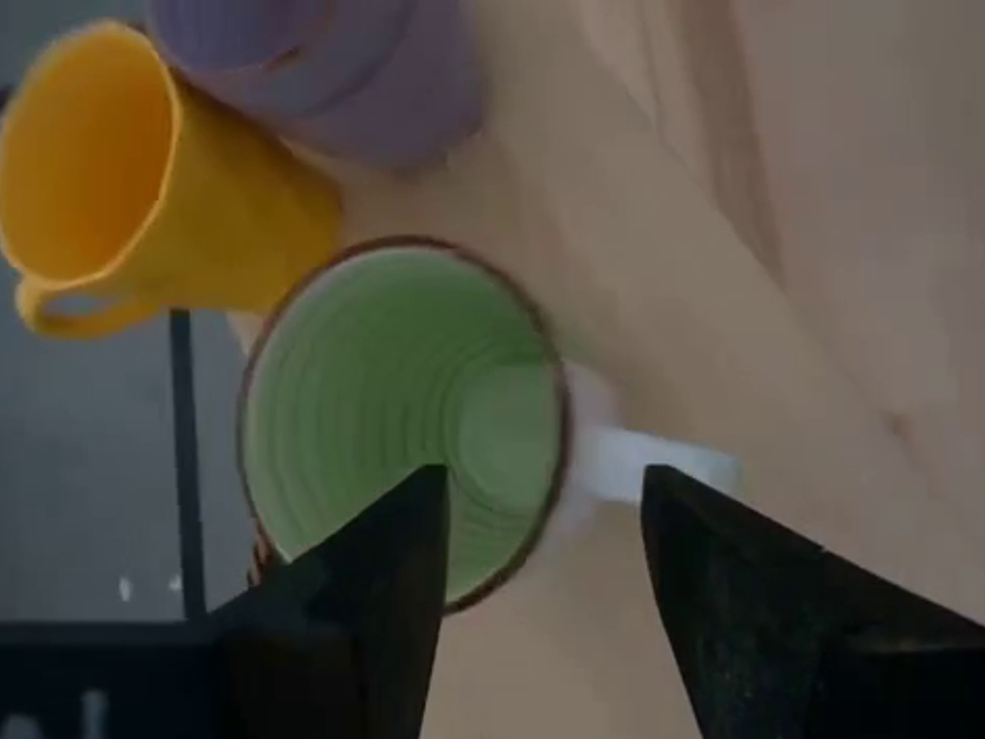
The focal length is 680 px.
Operator: Which direction, right or left, is a sideways-moving arm going if it passes over the orange-yellow mug located at column 161, row 209 before the lilac ribbed mug located at column 347, row 72?
Robot: right
Operator: If a banner gradually covered the image from the bottom up, which of the handle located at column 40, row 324 or the orange-yellow mug located at column 161, row 209 would be hidden first?
Robot: the handle
Operator: Reading this image like a line of Arabic text, which would you reach first, the lilac ribbed mug located at column 347, row 72 or the handle?
Robot: the lilac ribbed mug
